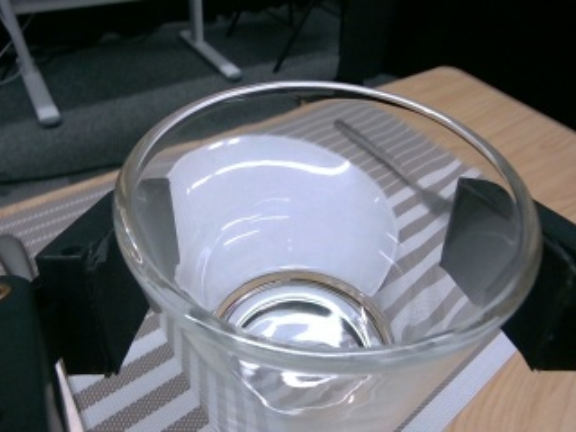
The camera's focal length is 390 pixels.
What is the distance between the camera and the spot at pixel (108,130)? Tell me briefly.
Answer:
About 1.48 meters.
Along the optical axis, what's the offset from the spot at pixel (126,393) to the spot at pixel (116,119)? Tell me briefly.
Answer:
Just about 1.30 meters.
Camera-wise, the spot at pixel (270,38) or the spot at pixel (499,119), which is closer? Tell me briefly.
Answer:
That's the spot at pixel (499,119).
